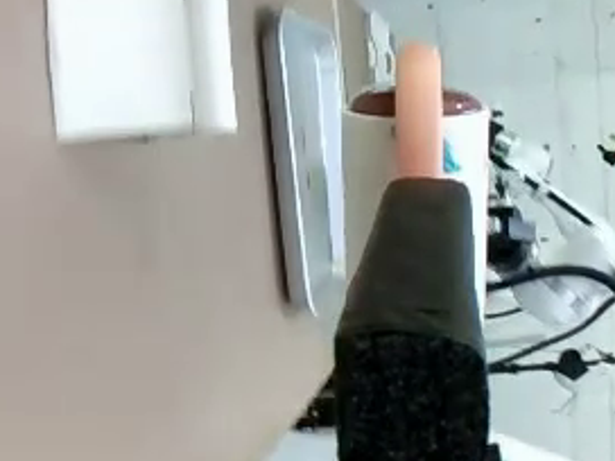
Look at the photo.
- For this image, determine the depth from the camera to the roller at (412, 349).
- Roughly 9.8 cm
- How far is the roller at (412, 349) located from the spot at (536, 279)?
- Roughly 118.4 cm
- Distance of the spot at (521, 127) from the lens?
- Roughly 382.4 cm
